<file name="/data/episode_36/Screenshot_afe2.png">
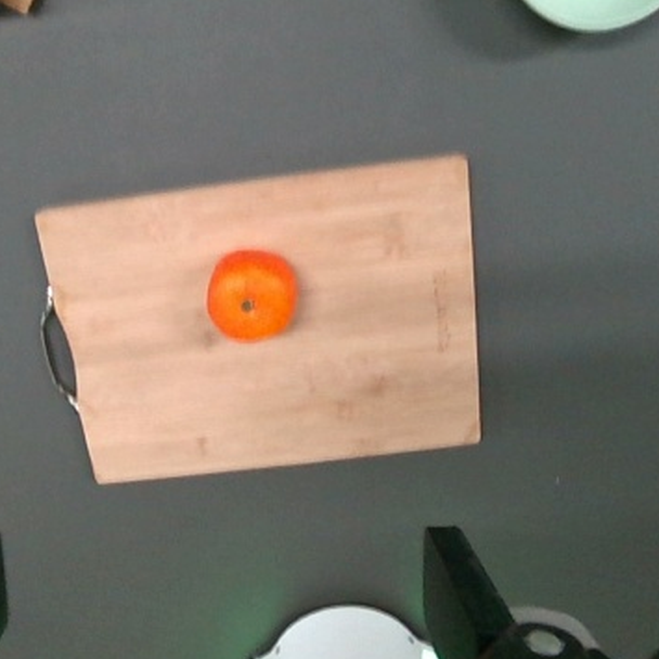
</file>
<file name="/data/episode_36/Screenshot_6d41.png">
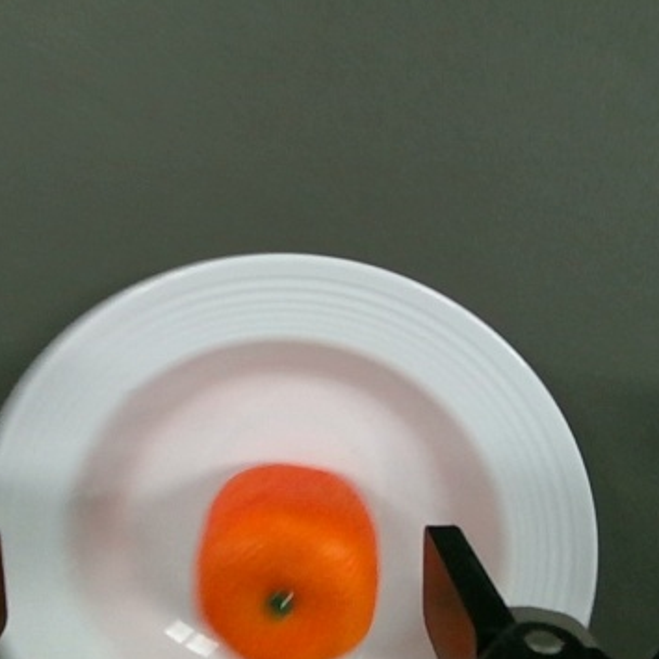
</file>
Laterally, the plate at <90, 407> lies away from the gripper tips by 5.3 centimetres left.
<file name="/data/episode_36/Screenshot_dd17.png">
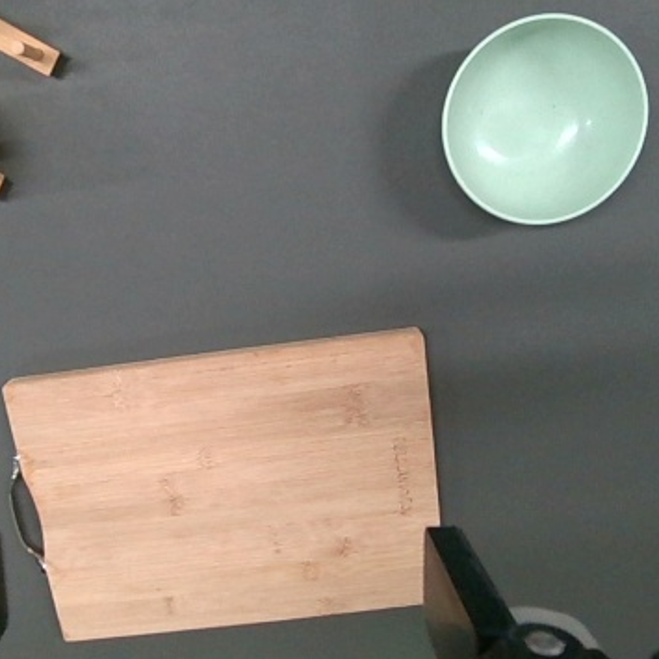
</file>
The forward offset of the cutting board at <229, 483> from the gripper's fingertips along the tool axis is 40.8 centimetres.
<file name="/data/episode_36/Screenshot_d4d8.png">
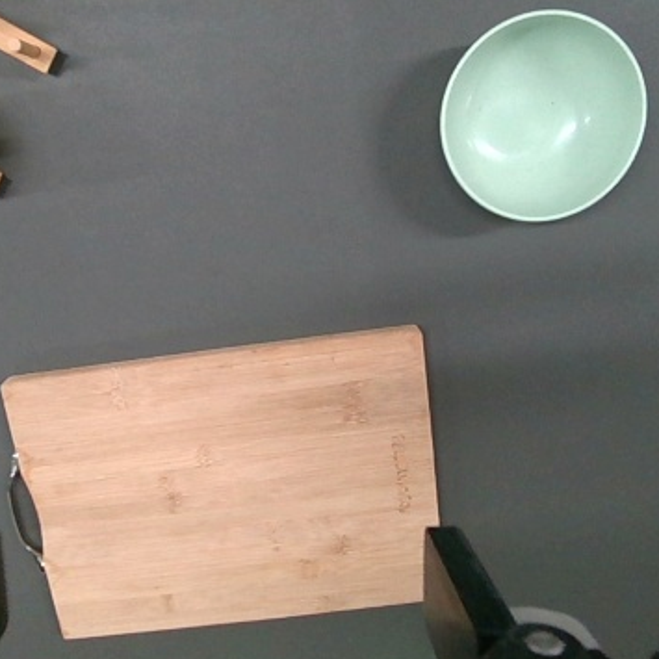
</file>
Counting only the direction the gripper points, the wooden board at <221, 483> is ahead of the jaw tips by 40.8 centimetres.
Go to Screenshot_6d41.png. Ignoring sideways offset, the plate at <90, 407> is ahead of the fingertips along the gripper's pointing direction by 10.0 centimetres.
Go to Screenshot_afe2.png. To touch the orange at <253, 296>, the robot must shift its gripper 0.4 centimetres right, 3.7 centimetres up and 35.0 centimetres forward.
